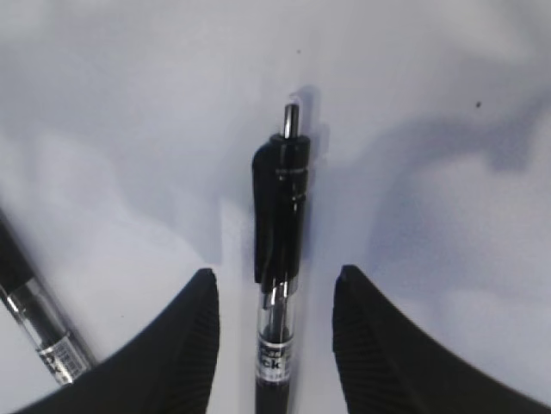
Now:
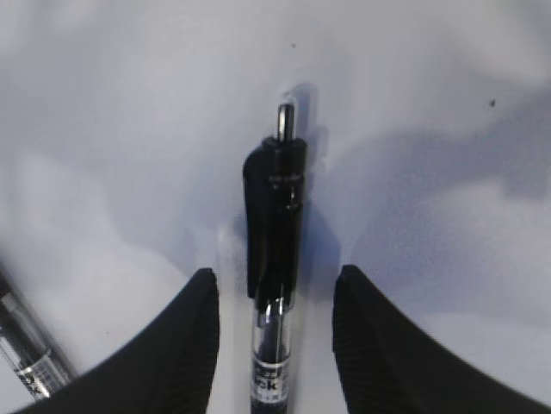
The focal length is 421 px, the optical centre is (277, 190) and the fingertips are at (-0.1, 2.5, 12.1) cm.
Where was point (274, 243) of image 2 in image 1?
[279, 230]
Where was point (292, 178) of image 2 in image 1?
[296, 171]
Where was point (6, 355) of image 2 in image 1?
[29, 335]
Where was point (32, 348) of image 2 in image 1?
[52, 330]
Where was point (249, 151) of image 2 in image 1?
[258, 146]
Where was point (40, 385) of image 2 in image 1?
[60, 364]
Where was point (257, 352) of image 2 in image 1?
[262, 333]
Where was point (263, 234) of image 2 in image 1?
[269, 221]
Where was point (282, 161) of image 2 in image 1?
[288, 155]
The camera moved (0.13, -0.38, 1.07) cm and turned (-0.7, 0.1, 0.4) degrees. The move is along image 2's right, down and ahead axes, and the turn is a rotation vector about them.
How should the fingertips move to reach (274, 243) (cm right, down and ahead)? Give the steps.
In image 1: (279, 230)
Lens distortion: small
Corrected for the turn = (279, 230) rotated by (0.7, -0.1, -0.4) degrees = (279, 225)
Parallax in y = 225 - 243 = -18 px
Pixels from centre = 225 - 190 = 35 px
Depth = (focal length * move down - pixels from centre * move ahead) / parallax = (421 * (-0.38) - 35 * 1.07) / (-18) = (-159.98 - 37.45) / (-18) = -197.43 / (-18) = 11.0 cm
Right of the camera = (x - centre x) * depth / focal length = (274 - 277) * 11.0 / 421 = -0.1 cm
Down from the camera = (y - centre y) * depth / focal length = (243 - 190) * 11.0 / 421 = 1.4 cm
Offset = (right, down, depth) - fingertips = (-0.1, 1.4, 11.0) - (-0.1, 2.5, 12.1) = (0.0, -1.1, -1.1) cm
Would closing now pinch that exact spot? maybe
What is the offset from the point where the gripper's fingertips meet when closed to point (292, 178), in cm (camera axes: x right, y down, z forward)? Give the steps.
In image 1: (296, 171)
Lens distortion: small
Corrected for the turn = (296, 171) rotated by (0.7, -0.1, -0.4) degrees = (295, 166)
Parallax in y = 166 - 178 = -12 px
Pixels from centre = 166 - 190 = -24 px
Depth = (focal length * move down - pixels from centre * move ahead) / parallax = (421 * (-0.38) - (-24) * 1.07) / (-12) = (-159.98 - (-25.68)) / (-12) = -134.3 / (-12) = 11.2 cm
Right of the camera = (x - centre x) * depth / focal length = (292 - 277) * 11.2 / 421 = 0.4 cm
Down from the camera = (y - centre y) * depth / focal length = (178 - 190) * 11.2 / 421 = -0.3 cm
Offset = (right, down, depth) - fingertips = (0.4, -0.3, 11.2) - (-0.1, 2.5, 12.1) = (0.5, -2.8, -0.9) cm
Would closing now pinch that exact spot? no
